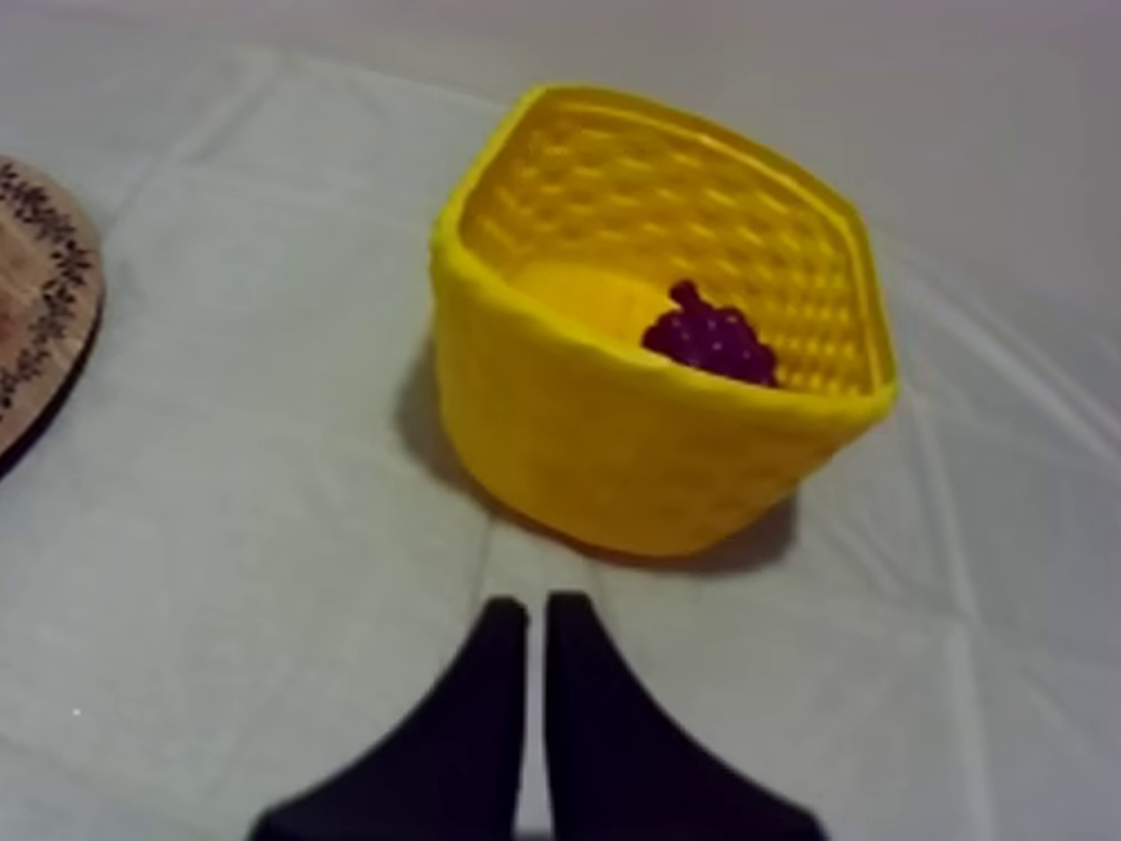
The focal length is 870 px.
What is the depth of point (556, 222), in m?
0.455
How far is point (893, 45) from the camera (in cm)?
56.6
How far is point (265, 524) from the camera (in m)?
0.309
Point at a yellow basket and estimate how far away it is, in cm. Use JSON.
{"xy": [620, 200], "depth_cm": 45.5}
